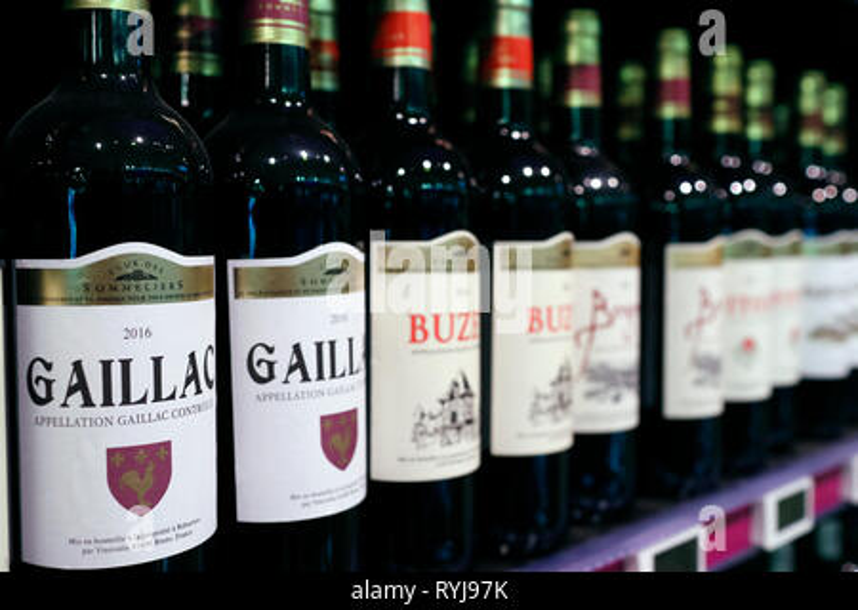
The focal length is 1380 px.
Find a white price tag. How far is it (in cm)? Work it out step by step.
Location: (672, 553)
Opposite edges: (626, 567), (702, 546)
Apparent size = sqrt((702 - 626)^2 + (567 - 546)^2) = 79 px
Physical size ≈ 4.3 cm
Depth = focal length * physical size / apparent size = 1380 * 4.3 / 79 = 75.1 cm
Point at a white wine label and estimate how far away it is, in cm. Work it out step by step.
Location: (115, 405)
Opposite edges: (111, 565), (122, 244)
Apparent size = sqrt((122 - 111)^2 + (565 - 244)^2) = 321 px
Physical size ≈ 12.8 cm
Depth = focal length * physical size / apparent size = 1380 * 12.8 / 321 = 55.0 cm
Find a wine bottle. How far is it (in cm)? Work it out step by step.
Location: (599, 288)
Opposite edges: (584, 10), (611, 517)
Apparent size = sqrt((611 - 584)^2 + (517 - 10)^2) = 508 px
Physical size ≈ 28.3 cm
Depth = focal length * physical size / apparent size = 1380 * 28.3 / 508 = 76.9 cm
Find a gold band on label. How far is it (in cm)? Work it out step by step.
Location: (117, 283)
Opposite edges: (18, 286), (212, 279)
Apparent size = sqrt((212 - 18)^2 + (286 - 279)^2) = 194 px
Physical size ≈ 7.8 cm
Depth = focal length * physical size / apparent size = 1380 * 7.8 / 194 = 55.5 cm
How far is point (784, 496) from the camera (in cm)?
86.3
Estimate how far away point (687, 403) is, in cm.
82.0
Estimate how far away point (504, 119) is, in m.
0.72
